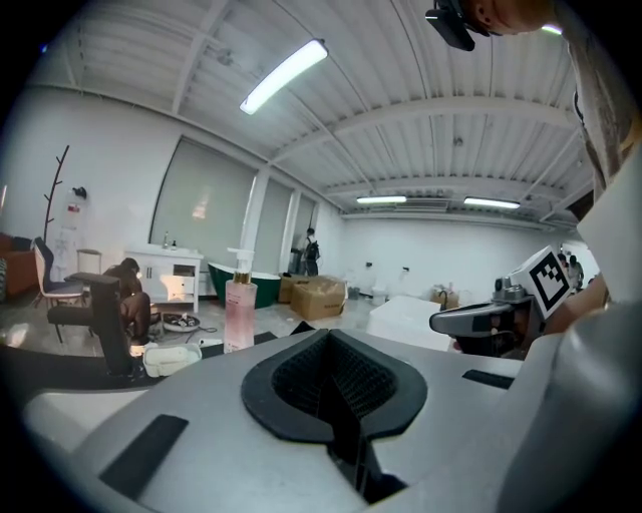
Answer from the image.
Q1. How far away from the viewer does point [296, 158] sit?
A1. ~2.82 m

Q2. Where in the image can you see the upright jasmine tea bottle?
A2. I can't spot any upright jasmine tea bottle.

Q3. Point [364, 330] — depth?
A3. ~2.23 m

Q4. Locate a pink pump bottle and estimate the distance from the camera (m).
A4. [238, 313], 0.28 m

